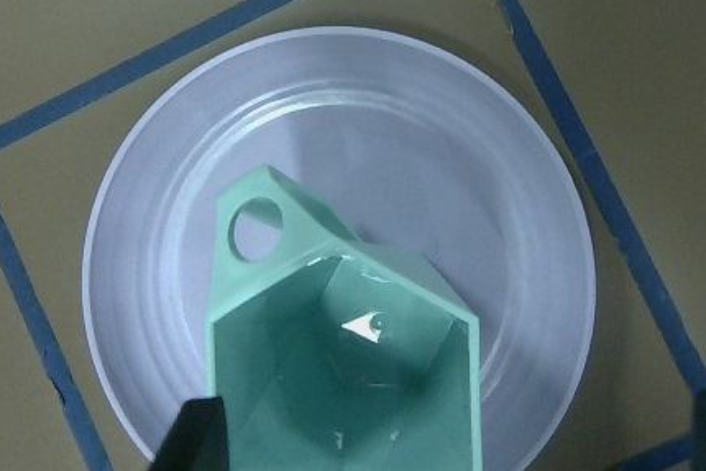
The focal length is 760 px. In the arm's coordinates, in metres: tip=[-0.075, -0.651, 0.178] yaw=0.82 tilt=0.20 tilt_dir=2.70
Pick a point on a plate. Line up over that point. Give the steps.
Plate: pixel (426, 155)
Going straight down, the gripper lands at: (453, 350)
Error right in the image ≈ -0.008 m
Error up in the image ≈ 0.062 m
Image right, in the arm's axes = (cos(yaw), sin(yaw)) = (cos(0.82), sin(0.82)) = (0.682, 0.731)
Image up, in the arm's axes = (-sin(yaw), cos(yaw)) = (-0.731, 0.682)
Move = error right × image right + error up × image up = -0.008 × (0.682, 0.731) + 0.062 × (-0.731, 0.682) = (-0.051, 0.036) m
New position = tip + move = (-0.075, -0.651) + (-0.051, 0.036) = (-0.126, -0.615) m
Length of the move = √((-0.051)² + 0.036²) = 0.062 m
Lined up before moving (within 0.02 m)? 0.062 ≥ 0.02, so no
